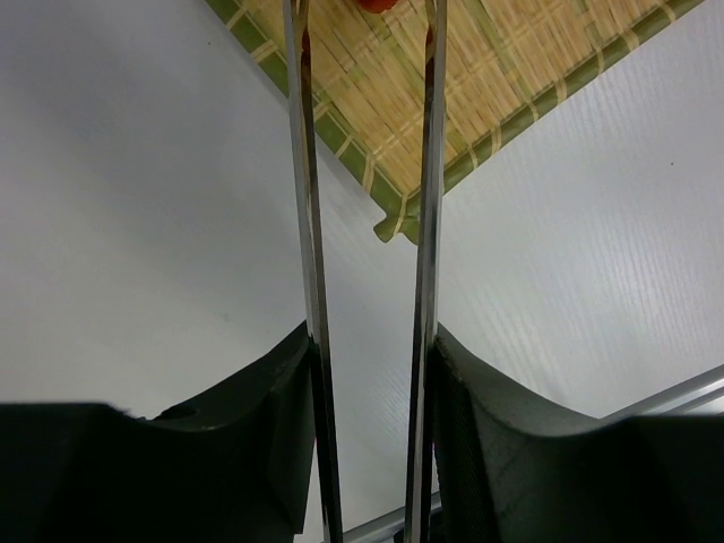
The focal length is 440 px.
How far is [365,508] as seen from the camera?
0.347 meters

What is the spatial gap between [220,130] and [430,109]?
9.0 centimetres

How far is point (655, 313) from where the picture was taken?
27.3cm

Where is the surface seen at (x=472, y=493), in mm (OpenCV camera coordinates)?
(16, 34, 68)

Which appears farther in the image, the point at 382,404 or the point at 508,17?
the point at 382,404

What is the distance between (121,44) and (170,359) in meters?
0.160

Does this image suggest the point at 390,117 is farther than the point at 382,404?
No

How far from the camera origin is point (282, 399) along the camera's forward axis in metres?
0.084

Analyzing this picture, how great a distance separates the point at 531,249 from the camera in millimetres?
238

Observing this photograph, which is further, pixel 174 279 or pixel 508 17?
pixel 174 279

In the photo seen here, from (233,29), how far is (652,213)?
223 mm

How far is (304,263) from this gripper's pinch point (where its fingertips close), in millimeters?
83

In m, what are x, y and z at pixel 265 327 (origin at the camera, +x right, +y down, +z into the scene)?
(-0.057, 0.031, 0.245)

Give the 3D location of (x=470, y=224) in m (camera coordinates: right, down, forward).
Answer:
(0.052, -0.024, 0.226)

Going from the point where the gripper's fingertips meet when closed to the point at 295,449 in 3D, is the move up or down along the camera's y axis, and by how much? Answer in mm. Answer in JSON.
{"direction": "down", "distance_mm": 20}

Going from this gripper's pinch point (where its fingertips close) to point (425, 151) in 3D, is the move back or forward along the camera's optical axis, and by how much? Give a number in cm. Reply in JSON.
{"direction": "forward", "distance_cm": 4.2}

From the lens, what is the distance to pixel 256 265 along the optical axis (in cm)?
22.5

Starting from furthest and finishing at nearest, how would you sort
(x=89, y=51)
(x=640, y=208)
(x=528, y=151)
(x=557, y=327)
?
(x=557, y=327)
(x=640, y=208)
(x=528, y=151)
(x=89, y=51)

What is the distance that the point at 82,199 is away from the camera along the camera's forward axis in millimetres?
198

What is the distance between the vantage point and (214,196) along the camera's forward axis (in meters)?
0.204

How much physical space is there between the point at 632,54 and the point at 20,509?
0.790 ft

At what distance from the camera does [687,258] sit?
25.3 centimetres

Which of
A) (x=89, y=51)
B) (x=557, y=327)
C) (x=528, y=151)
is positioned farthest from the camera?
(x=557, y=327)

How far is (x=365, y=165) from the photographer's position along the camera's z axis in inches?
7.34

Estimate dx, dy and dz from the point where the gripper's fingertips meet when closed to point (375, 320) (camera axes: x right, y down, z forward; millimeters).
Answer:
(3, 8, 102)

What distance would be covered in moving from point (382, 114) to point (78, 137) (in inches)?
5.06

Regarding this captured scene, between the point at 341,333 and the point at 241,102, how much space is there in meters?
0.132
